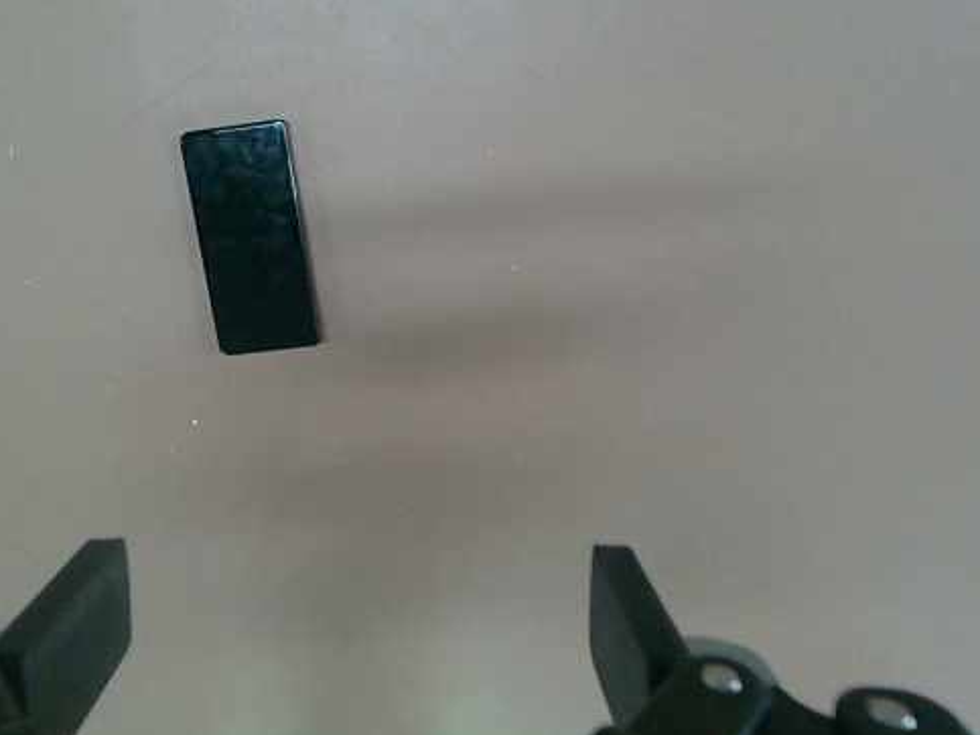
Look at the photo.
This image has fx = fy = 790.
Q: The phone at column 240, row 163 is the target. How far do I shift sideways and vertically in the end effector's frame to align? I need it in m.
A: left by 0.105 metres; up by 0.093 metres
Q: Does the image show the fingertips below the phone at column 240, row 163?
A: yes
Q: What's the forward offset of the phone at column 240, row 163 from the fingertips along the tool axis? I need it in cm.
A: 37.5 centimetres
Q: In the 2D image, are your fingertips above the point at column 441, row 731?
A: yes
